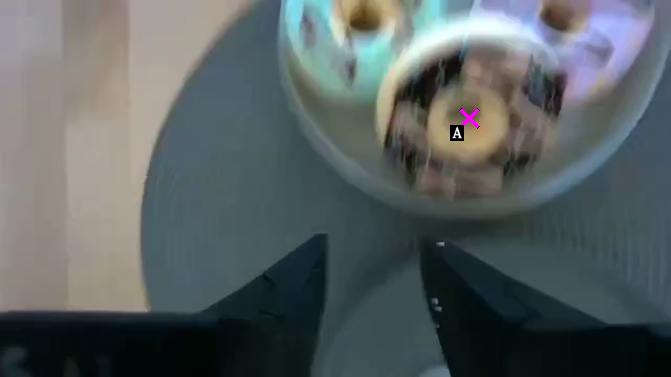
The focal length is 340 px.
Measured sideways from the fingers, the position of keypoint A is 4.9 cm right.
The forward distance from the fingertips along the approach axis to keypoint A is 6.1 cm.
